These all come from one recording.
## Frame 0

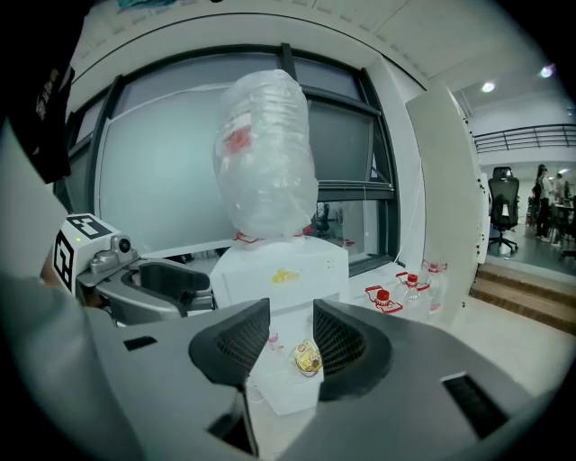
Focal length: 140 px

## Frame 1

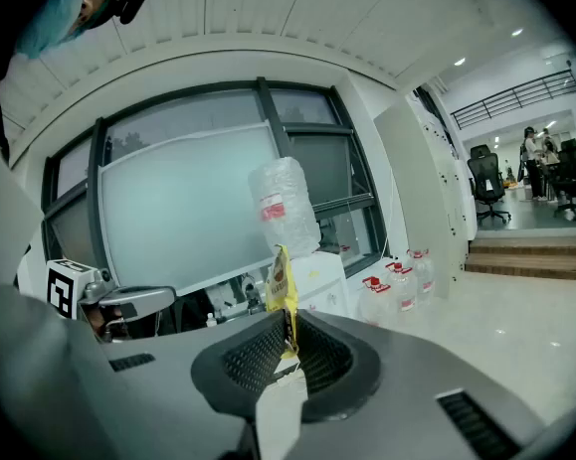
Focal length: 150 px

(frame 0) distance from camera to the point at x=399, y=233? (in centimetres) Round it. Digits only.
114

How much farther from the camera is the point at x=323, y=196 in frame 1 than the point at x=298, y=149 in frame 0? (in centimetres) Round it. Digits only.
123

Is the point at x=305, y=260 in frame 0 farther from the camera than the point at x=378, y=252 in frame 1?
No.

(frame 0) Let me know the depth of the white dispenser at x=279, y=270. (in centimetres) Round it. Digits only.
26

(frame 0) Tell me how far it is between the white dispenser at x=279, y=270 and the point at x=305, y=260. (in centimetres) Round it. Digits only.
6

